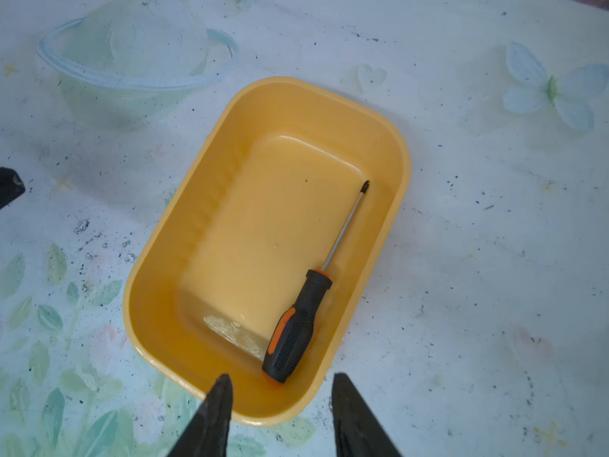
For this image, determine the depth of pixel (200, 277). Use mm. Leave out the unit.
251
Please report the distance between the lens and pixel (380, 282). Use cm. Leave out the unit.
25.2
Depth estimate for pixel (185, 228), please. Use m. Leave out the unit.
0.225
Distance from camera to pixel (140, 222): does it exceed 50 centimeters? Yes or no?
No
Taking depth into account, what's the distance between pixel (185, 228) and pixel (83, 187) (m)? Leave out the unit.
0.164
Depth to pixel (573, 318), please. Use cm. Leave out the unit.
24.7
